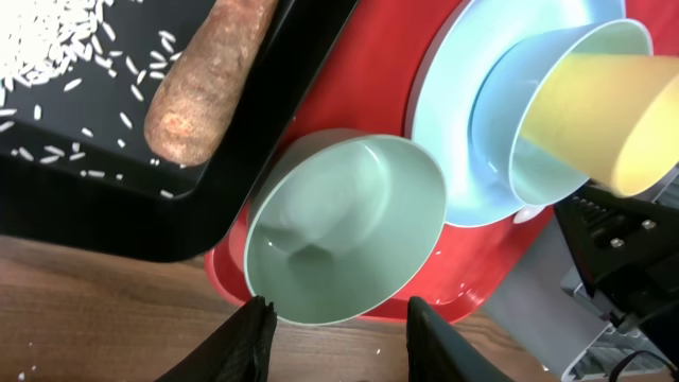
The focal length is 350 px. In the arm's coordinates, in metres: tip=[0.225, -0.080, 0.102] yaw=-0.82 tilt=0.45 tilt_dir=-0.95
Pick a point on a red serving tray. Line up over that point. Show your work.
Red serving tray: pixel (359, 93)
Where the gripper would land: (270, 199)
Offset right in the picture ~ 0.065 m
Offset up in the picture ~ 0.030 m
Picture right, in the arm's axes = (cos(yaw), sin(yaw)) = (cos(-0.82), sin(-0.82)) = (0.682, -0.731)
Picture up, in the arm's axes = (-sin(yaw), cos(yaw)) = (0.731, 0.682)
Move = offset right * picture right + offset up * picture up = 0.065 * (0.682, -0.731) + 0.030 * (0.731, 0.682) = (0.066, -0.027) m
New position = tip + move = (0.225, -0.080) + (0.066, -0.027) = (0.291, -0.107) m
Distance to move = sqrt(0.066**2 + (-0.027)**2) = 0.071 m
Already lined up (within 0.02 m)? 0.071 >= 0.02, so no
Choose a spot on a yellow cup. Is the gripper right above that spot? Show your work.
Yellow cup: pixel (602, 118)
Where the gripper would land: (270, 199)
Offset right in the picture ~ 0.166 m
Offset up in the picture ~ 0.026 m
Picture right, in the arm's axes = (cos(yaw), sin(yaw)) = (cos(-0.82), sin(-0.82)) = (0.682, -0.731)
Picture up, in the arm's axes = (-sin(yaw), cos(yaw)) = (0.731, 0.682)
Move = offset right * picture right + offset up * picture up = 0.166 * (0.682, -0.731) + 0.026 * (0.731, 0.682) = (0.132, -0.104) m
New position = tip + move = (0.225, -0.080) + (0.132, -0.104) = (0.357, -0.184) m
Distance to move = sqrt(0.132**2 + (-0.104)**2) = 0.168 m
Lined up (within 0.02 m)? 0.168 >= 0.02, so no
